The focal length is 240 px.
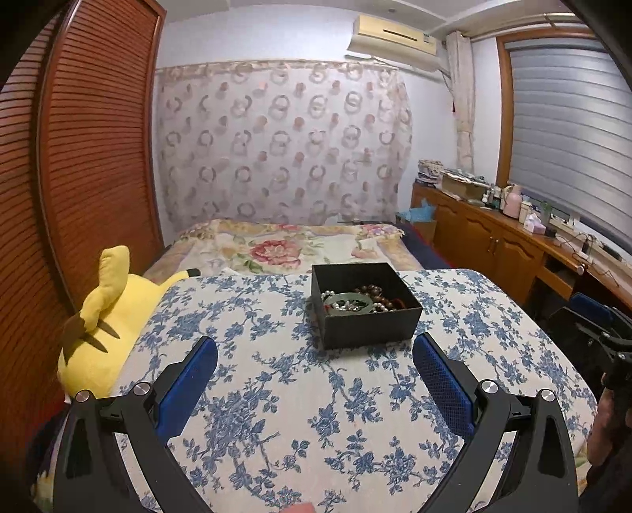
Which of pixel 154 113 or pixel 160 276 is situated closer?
pixel 160 276

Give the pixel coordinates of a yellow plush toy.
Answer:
[106, 316]

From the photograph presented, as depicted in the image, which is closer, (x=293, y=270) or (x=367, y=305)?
(x=367, y=305)

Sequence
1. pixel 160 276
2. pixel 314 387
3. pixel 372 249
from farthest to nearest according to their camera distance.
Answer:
pixel 372 249, pixel 160 276, pixel 314 387

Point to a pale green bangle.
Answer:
(347, 305)

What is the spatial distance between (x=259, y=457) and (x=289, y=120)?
7.092ft

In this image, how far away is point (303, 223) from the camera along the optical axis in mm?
2241

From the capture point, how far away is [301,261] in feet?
3.683

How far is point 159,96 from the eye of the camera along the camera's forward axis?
140.7 centimetres

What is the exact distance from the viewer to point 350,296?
379 millimetres

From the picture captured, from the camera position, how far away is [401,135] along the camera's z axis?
1922 millimetres

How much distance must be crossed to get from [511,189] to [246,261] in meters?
1.807

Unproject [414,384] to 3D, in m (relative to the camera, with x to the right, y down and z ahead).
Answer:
(0.117, 0.137, 0.247)

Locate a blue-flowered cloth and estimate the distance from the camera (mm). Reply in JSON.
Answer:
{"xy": [276, 395], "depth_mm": 235}

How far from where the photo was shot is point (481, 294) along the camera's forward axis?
1.377 ft

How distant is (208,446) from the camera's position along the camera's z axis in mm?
168

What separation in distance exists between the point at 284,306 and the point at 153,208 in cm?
113.1

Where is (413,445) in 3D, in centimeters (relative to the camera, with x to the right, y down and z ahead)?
(9.6, 17.4, 17.7)

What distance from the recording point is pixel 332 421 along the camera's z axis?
0.208m

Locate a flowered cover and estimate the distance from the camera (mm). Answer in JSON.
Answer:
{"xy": [276, 247], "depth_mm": 1251}

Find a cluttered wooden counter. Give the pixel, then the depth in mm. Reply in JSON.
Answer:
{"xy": [513, 225], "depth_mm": 1143}

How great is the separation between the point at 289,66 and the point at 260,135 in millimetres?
693

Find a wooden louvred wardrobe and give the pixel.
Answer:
(91, 138)
